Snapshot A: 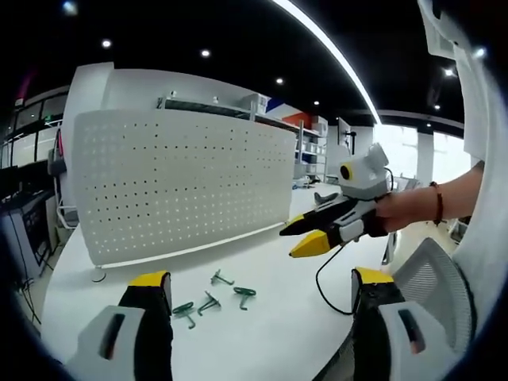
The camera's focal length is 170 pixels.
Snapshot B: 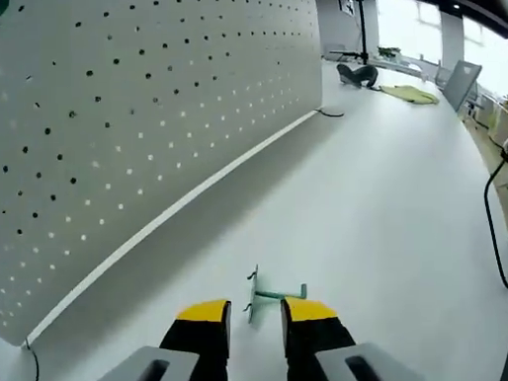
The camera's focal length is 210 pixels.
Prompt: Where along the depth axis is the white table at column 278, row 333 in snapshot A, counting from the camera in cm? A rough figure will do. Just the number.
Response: 20

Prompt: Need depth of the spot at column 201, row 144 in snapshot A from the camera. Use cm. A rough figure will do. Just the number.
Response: 39

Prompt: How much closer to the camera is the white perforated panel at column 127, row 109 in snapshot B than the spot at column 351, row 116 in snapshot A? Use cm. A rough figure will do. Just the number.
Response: 456

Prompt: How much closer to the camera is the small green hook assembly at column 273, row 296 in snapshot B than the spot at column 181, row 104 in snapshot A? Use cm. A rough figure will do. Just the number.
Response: 184

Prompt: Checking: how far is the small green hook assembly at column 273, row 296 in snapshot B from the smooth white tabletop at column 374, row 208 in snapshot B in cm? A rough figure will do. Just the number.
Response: 14

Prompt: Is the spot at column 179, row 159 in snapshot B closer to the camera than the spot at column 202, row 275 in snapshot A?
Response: Yes

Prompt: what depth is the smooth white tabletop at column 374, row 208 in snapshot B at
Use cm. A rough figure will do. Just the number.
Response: 20

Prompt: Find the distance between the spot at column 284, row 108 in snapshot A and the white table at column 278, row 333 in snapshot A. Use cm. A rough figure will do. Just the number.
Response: 466

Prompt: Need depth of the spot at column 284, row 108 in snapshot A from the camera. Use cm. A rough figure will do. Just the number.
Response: 405

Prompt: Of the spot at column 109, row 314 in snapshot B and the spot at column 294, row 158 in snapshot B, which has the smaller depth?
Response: spot at column 109, row 314 in snapshot B

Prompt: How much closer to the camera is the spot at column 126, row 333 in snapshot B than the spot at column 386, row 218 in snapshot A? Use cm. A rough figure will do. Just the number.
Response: 8

